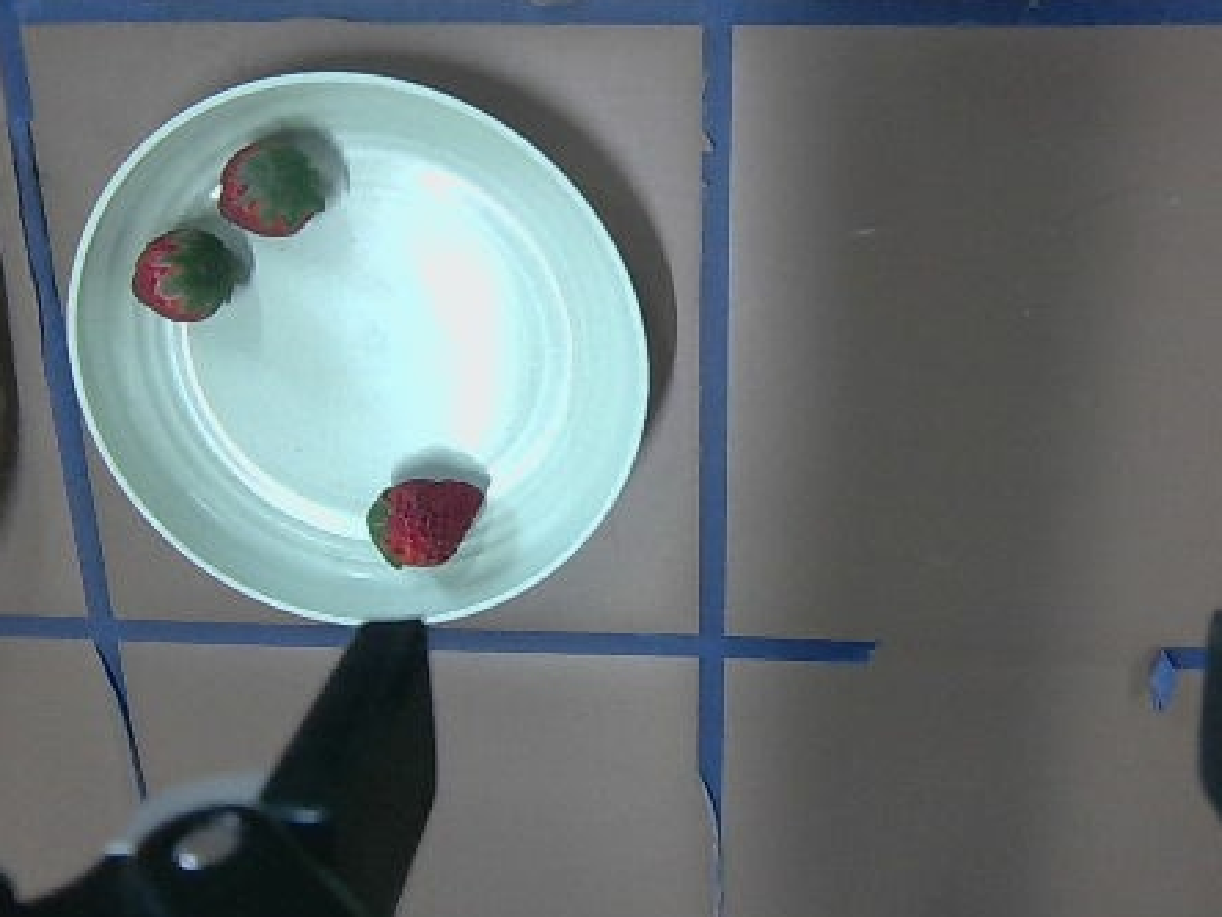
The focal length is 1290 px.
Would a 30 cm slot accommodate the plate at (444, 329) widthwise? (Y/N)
Y
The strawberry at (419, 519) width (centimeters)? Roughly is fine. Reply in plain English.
Around 3 cm across.
